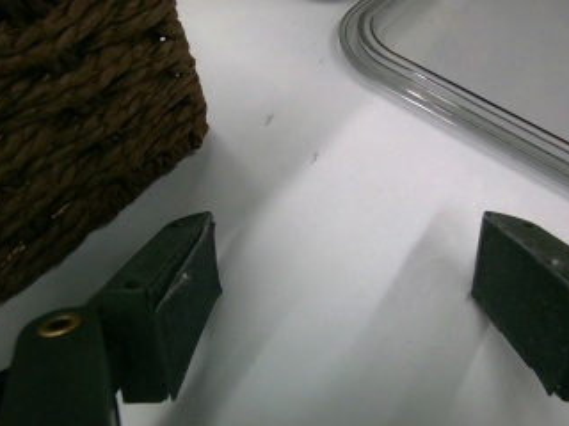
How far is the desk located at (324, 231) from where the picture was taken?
I'd say 11.0 centimetres.

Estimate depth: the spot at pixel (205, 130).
Somewhere near 12.2 centimetres.

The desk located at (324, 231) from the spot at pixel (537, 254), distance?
Around 5.5 centimetres, point to point.

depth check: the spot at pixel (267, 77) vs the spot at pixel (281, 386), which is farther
The more distant is the spot at pixel (267, 77).

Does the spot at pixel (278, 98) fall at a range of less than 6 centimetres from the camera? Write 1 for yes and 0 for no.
0

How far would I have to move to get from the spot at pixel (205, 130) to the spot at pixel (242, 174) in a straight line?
About 1.8 centimetres.

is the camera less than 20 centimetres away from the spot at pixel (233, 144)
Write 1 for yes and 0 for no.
1

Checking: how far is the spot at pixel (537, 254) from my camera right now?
Depth: 6.7 centimetres.

